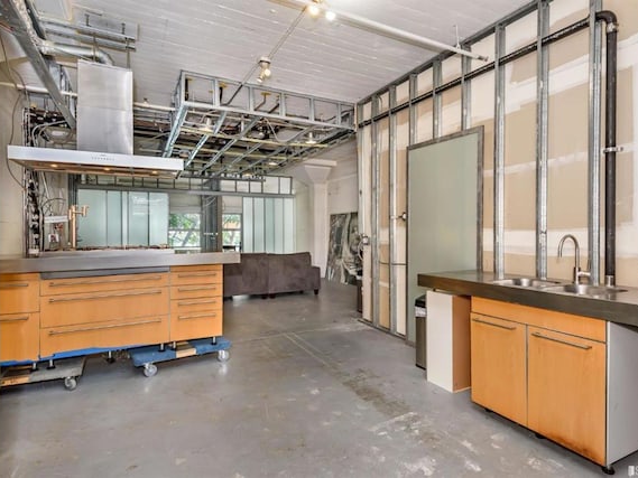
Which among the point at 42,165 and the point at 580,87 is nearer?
the point at 580,87

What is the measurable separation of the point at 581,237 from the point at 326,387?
7.34 ft

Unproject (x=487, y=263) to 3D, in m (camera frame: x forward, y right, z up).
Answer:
(3.21, 1.52, -0.22)

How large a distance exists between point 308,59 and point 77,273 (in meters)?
3.04

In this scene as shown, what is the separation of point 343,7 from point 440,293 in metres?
2.49

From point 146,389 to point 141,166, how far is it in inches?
78.8

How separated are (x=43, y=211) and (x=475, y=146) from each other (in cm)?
593

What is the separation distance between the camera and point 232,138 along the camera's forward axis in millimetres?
5808

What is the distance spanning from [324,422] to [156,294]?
1976 millimetres

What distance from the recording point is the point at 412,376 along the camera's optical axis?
10.4ft

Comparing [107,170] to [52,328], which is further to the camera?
[107,170]

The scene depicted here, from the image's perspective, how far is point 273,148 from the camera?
7418 mm

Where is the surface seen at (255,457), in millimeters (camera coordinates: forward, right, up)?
(2091, -365, -1256)

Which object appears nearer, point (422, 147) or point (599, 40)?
point (599, 40)

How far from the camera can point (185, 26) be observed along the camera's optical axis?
10.6ft

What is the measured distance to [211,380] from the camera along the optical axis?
3.21 meters

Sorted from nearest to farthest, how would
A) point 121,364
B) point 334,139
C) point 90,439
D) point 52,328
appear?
point 90,439
point 52,328
point 121,364
point 334,139

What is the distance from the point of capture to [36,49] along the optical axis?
2.89 metres

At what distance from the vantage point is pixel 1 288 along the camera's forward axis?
2912 millimetres

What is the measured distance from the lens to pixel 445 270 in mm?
3635

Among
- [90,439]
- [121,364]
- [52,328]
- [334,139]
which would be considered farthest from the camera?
[334,139]

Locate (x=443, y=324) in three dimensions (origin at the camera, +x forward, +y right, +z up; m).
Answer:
(2.92, 1.02, -0.70)

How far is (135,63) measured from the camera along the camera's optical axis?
13.1 feet
